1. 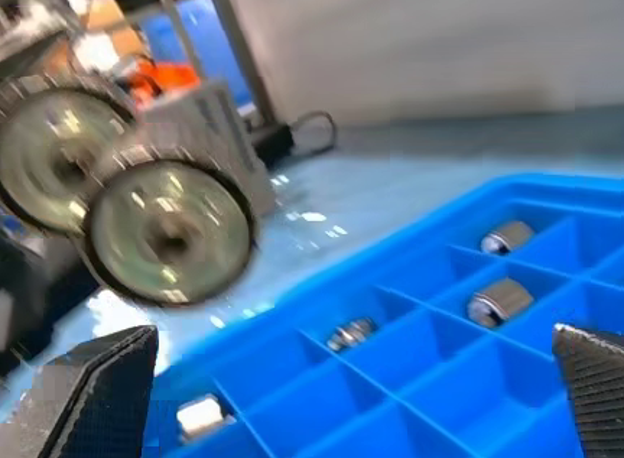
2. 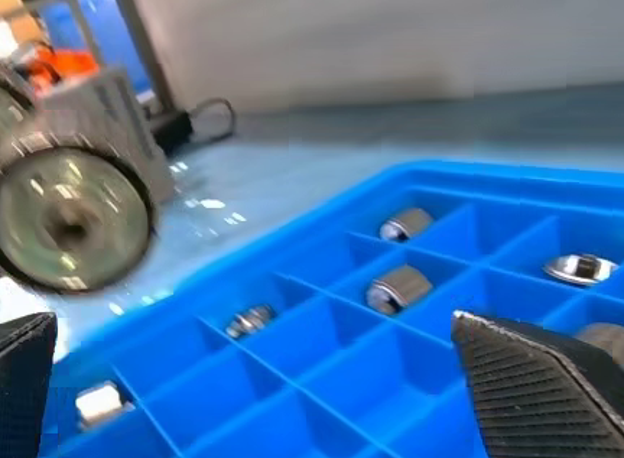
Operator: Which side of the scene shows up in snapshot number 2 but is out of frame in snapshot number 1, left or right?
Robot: right
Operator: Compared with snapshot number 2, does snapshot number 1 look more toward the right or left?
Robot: left
